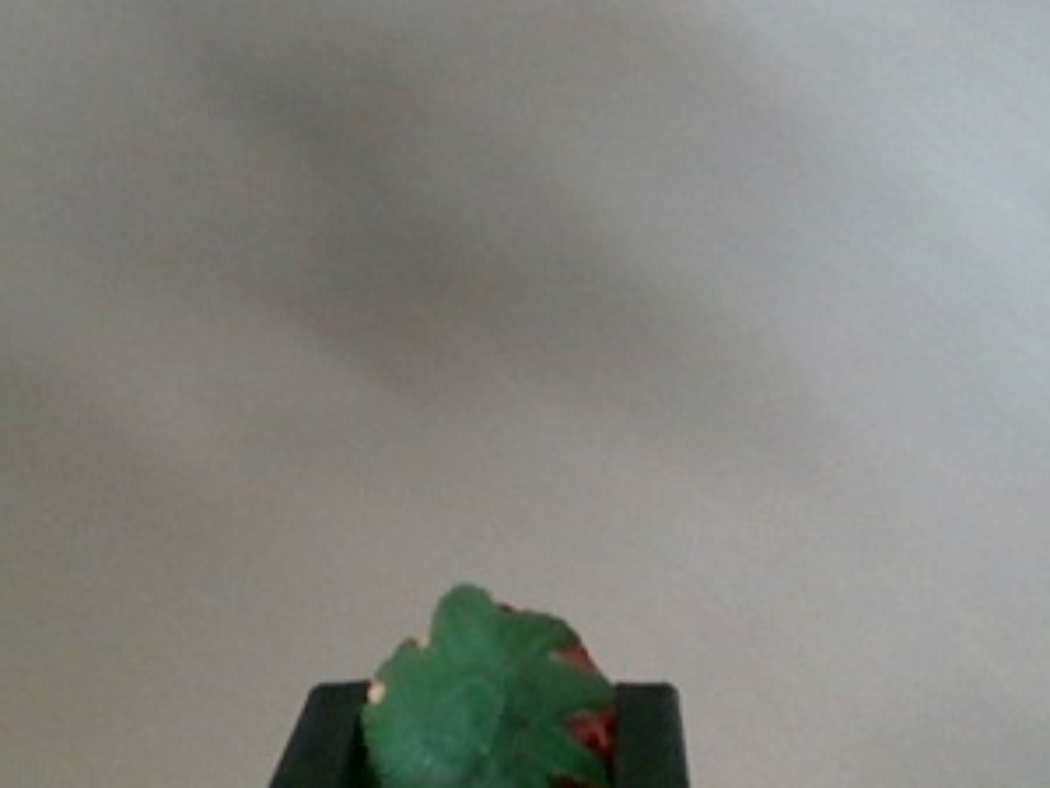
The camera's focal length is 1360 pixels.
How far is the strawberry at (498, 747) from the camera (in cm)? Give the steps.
Actual span ≈ 2.5 cm
Edges: (369, 747), (610, 747)
Span in pixels = 610 - 369 = 241 px
Distance from the camera = focal length × actual span / span in pixels = 1360 × 2.5 / 241 = 14.1 cm
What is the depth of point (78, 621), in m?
0.321
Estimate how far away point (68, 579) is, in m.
0.319
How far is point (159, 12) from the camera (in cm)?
29.8
